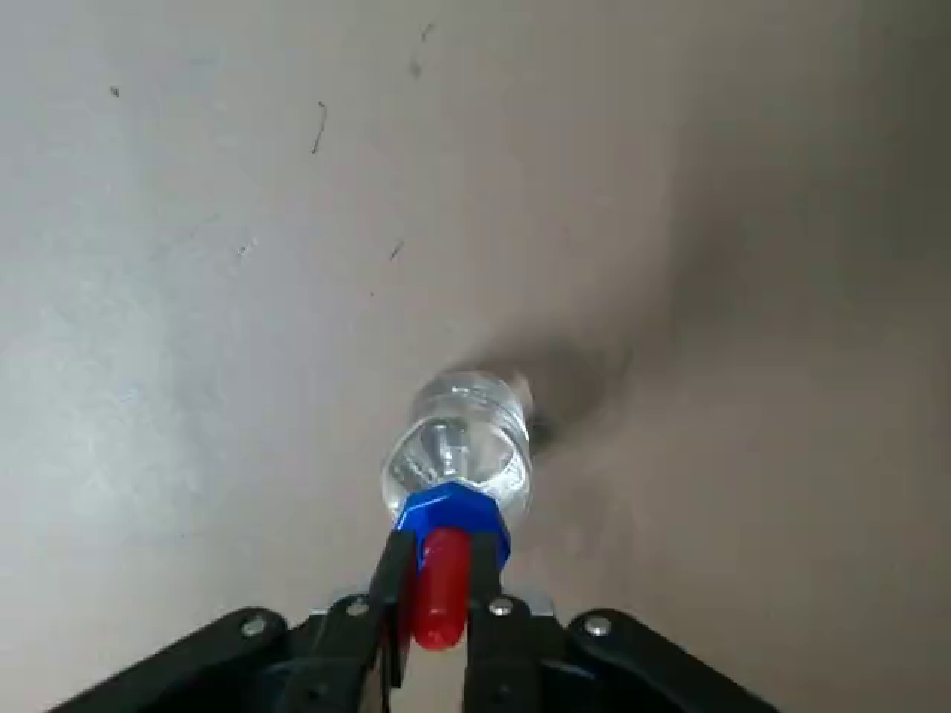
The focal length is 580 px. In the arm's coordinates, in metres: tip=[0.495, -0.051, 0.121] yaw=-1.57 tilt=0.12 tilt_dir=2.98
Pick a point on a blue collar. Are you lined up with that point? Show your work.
Blue collar: at (450, 510)
Spot straight below the gripper: (445, 560)
Error right in the picture: about 0.000 m
Error up in the picture: about 0.010 m
Picture right, in the arm's axes = (cos(yaw), sin(yaw)) = (cos(-1.57), sin(-1.57)) = (0.001, -1.000)
Picture up, in the arm's axes = (-sin(yaw), cos(yaw)) = (1.000, 0.001)
Move = error right * picture right + error up * picture up = 0.000 * (0.001, -1.000) + 0.010 * (1.000, 0.001) = (0.010, 0.000) m
New position = tip + move = (0.495, -0.051) + (0.010, 0.000) = (0.505, -0.051) m
Distance to move = sqrt(0.010^2 + 0.000^2) = 0.010 m
Lined up (within 0.02 m)? 0.010 < 0.02, so yes
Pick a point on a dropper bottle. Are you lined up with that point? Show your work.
Dropper bottle: at (479, 422)
Spot straight below the gripper: (445, 560)
Error right in the picture: about 0.008 m
Error up in the picture: about 0.017 m
Picture right, in the arm's axes = (cos(yaw), sin(yaw)) = (cos(-1.57), sin(-1.57)) = (0.001, -1.000)
Picture up, in the arm's axes = (-sin(yaw), cos(yaw)) = (1.000, 0.001)
Move = error right * picture right + error up * picture up = 0.008 * (0.001, -1.000) + 0.017 * (1.000, 0.001) = (0.017, -0.008) m
New position = tip + move = (0.495, -0.051) + (0.017, -0.008) = (0.512, -0.059) m
Distance to move = sqrt(0.017^2 + (-0.008)^2) = 0.019 m
Lined up (within 0.02 m)? 0.019 < 0.02, so yes
